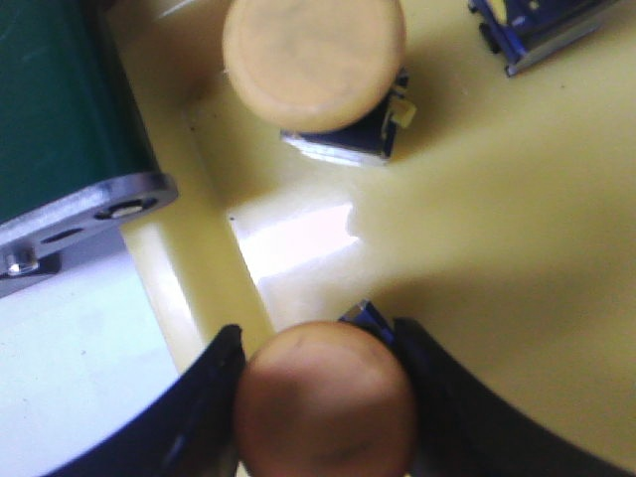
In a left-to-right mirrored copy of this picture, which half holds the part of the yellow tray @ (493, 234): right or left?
left
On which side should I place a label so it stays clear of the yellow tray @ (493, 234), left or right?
left
